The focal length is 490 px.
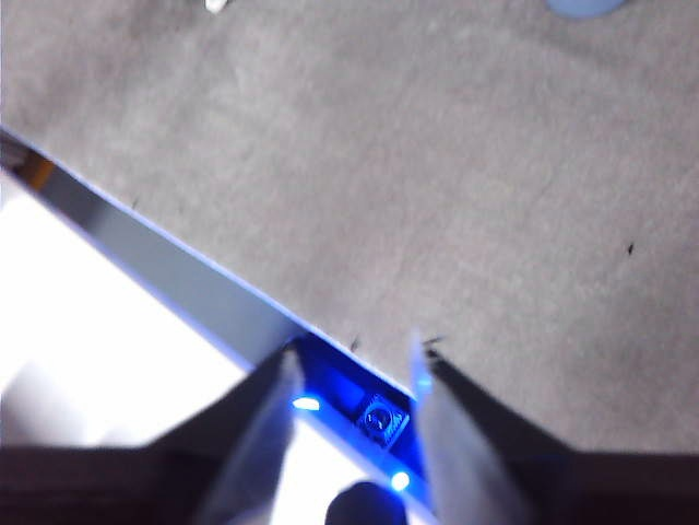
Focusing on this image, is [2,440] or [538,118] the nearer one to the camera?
[538,118]

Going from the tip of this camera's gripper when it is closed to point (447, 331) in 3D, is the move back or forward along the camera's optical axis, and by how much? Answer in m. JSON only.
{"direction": "forward", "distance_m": 0.153}

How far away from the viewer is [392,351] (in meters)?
0.29

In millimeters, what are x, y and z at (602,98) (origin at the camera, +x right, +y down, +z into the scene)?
(141, -93, 286)

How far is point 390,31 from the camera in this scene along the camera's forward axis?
0.35m

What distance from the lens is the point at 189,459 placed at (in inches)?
2.48

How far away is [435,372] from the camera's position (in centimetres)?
11.2

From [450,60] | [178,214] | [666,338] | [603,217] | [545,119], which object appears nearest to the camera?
[666,338]

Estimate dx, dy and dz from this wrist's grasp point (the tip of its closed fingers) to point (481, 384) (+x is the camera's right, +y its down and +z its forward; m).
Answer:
(0.068, 0.043, 0.140)

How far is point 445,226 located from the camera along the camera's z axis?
302 mm

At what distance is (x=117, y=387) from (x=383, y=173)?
0.25 m

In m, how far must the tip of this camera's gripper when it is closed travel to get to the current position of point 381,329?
0.17

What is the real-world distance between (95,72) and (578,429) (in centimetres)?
47.0

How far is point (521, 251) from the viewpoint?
0.28 m

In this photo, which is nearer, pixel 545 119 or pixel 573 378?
pixel 573 378

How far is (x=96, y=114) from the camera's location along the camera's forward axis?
430 millimetres

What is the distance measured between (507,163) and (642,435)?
16.2 centimetres

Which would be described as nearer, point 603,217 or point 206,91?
point 603,217

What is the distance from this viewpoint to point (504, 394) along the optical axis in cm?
26.8

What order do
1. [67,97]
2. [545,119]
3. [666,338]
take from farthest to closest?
[67,97] > [545,119] > [666,338]

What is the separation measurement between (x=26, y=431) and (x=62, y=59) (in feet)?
1.09

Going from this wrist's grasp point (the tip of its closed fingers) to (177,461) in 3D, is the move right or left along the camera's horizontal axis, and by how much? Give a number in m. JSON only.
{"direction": "left", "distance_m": 0.021}

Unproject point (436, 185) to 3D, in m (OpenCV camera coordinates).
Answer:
(0.049, -0.047, 0.310)

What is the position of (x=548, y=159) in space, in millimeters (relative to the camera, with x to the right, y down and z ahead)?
(112, -59, 289)

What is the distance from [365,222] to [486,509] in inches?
9.79

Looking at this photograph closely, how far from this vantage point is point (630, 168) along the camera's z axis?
0.27 metres

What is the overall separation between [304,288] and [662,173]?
21.8 cm
